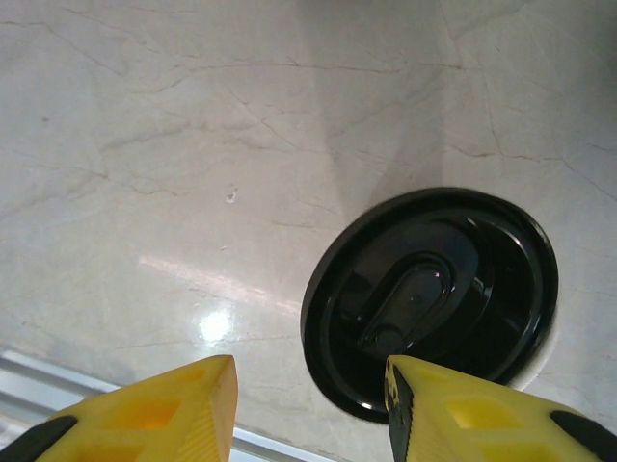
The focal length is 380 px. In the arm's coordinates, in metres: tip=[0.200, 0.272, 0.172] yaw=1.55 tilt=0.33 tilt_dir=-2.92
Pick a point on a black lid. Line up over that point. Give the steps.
Black lid: pixel (440, 276)
Spot straight below the gripper: (317, 324)
Gap right in the image ≈ 0.044 m
Gap up in the image ≈ 0.012 m
Image right, in the arm's axes = (cos(yaw), sin(yaw)) = (cos(1.55), sin(1.55)) = (0.021, 1.000)
Image up, in the arm's axes = (-sin(yaw), cos(yaw)) = (-1.000, 0.021)
Move = gap right × image right + gap up × image up = 0.044 × (0.021, 1.000) + 0.012 × (-1.000, 0.021) = (-0.011, 0.044) m
New position = tip + move = (0.200, 0.272) + (-0.011, 0.044) = (0.189, 0.316) m
Length of the move = √((-0.011)² + 0.044²) = 0.045 m
Already lined up (within 0.02 m)? 0.045 ≥ 0.02, so no
